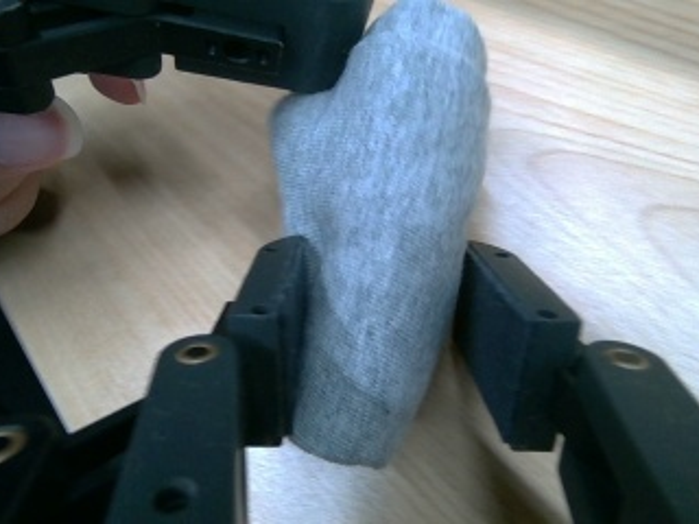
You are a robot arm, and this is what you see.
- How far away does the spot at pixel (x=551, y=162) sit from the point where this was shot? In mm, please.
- 122 millimetres
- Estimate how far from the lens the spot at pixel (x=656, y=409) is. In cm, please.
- 5.5 centimetres
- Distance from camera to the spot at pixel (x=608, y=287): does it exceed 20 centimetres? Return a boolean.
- false
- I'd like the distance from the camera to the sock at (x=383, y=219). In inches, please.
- 3.0 inches
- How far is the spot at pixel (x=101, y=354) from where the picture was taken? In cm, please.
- 13.7 centimetres
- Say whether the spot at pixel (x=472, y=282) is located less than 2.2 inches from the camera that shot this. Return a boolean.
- false
